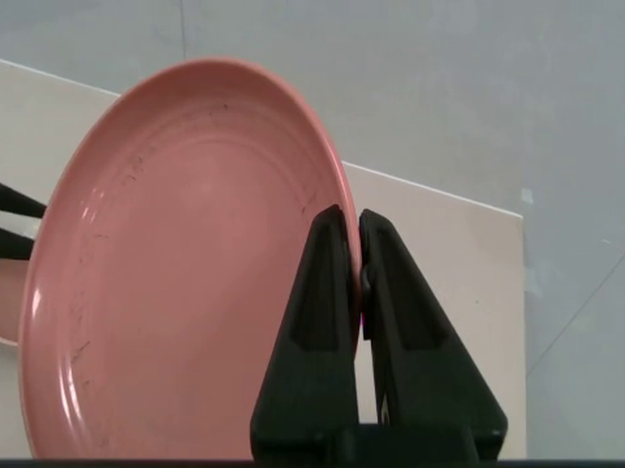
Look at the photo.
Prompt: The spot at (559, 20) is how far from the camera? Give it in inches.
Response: The camera is 18.8 inches from the spot at (559, 20).

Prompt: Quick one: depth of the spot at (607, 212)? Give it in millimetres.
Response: It's roughly 591 millimetres from the lens.

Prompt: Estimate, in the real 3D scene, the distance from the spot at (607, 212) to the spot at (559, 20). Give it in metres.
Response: Estimated: 0.280 metres.

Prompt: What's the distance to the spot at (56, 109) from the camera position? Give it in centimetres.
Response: Maybe 77.5 centimetres.

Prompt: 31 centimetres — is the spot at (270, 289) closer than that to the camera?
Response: Yep.

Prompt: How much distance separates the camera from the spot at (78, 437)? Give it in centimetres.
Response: 16.3 centimetres, roughly.

